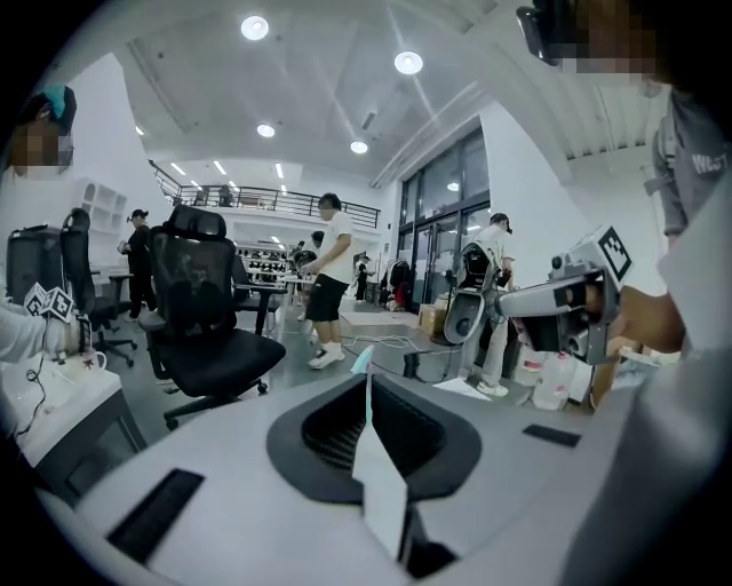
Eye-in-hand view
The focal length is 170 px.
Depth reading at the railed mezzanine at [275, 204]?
494 cm.
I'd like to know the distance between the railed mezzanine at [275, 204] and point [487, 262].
616 cm.
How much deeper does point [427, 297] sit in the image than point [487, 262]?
298 cm.
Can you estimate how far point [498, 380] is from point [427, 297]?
307 cm.
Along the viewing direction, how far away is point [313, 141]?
422 cm.
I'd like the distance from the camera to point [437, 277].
388 cm.
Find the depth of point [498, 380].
116 cm.
